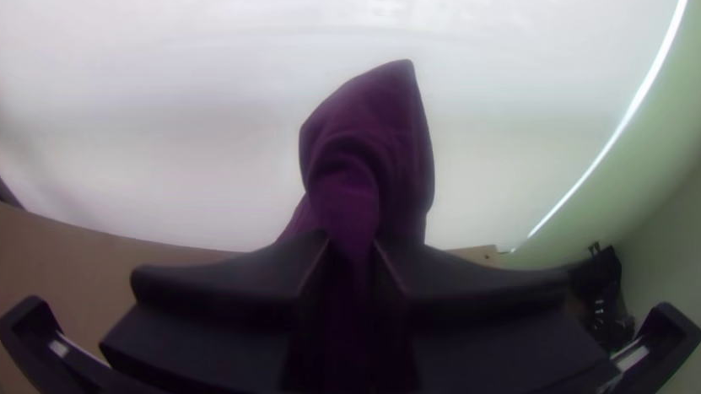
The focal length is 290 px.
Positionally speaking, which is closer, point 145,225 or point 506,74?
point 506,74

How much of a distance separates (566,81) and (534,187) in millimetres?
282

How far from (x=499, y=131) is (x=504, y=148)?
0.159 ft

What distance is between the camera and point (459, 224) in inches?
24.70

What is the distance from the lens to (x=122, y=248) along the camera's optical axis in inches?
13.88

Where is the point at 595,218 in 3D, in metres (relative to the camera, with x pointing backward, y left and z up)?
(-0.674, -0.774, -0.103)

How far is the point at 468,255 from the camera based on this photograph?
1.289 ft

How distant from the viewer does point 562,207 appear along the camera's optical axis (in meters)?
0.619

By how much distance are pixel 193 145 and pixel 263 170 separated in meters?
0.140

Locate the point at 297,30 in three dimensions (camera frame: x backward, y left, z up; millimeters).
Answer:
(-307, 66, 200)

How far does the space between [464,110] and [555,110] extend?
0.566ft

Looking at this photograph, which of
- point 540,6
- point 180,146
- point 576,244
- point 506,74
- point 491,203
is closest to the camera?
point 540,6

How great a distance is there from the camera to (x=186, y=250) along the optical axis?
36.8 centimetres

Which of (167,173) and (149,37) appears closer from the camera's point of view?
(149,37)

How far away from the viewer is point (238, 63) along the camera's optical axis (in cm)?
34.1

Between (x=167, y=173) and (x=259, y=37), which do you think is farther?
(x=167, y=173)

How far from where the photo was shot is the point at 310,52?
13.17 inches

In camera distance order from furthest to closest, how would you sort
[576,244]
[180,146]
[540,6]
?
[576,244] → [180,146] → [540,6]

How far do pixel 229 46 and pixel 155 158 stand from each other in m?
0.285

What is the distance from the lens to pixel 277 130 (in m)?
0.440

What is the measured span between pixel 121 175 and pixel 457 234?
29.65 inches

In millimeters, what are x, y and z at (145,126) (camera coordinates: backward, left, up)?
(-411, 367, 112)

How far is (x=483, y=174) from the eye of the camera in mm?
518
